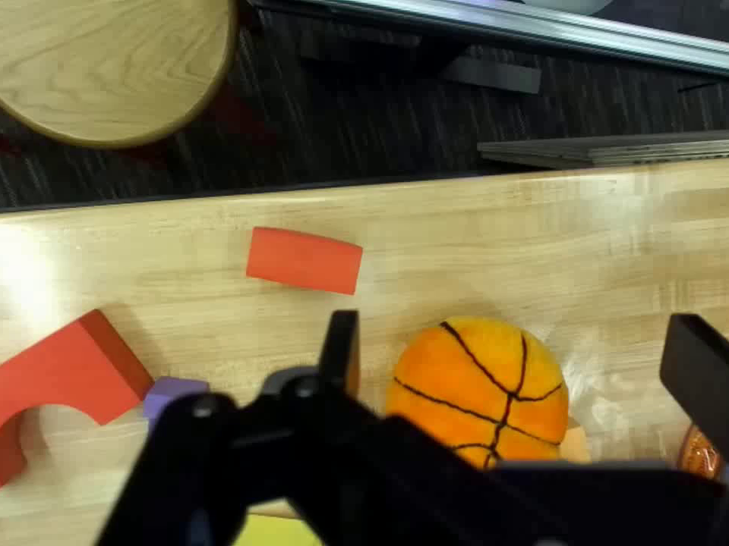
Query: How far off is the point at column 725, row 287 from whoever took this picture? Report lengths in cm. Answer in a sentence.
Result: The camera is 48 centimetres from the point at column 725, row 287.
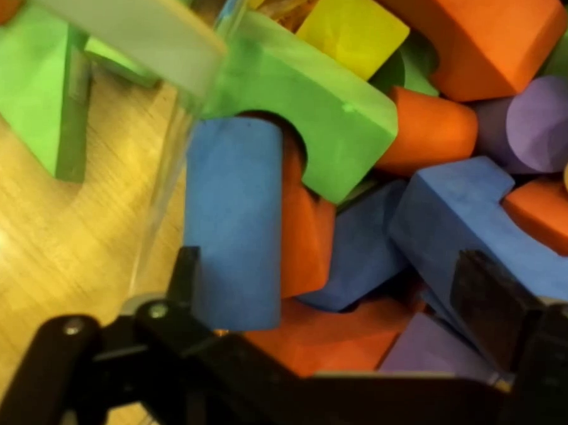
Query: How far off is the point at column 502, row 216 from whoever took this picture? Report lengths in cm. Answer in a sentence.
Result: The camera is 17 centimetres from the point at column 502, row 216.
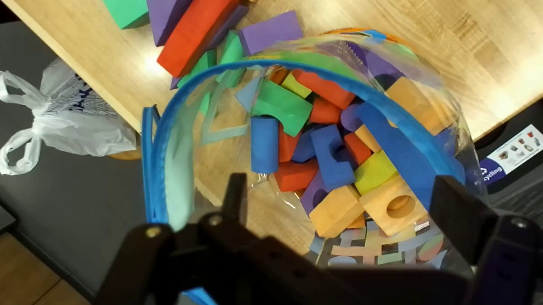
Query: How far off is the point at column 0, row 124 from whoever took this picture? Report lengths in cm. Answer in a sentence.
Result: The camera is 196 centimetres from the point at column 0, row 124.
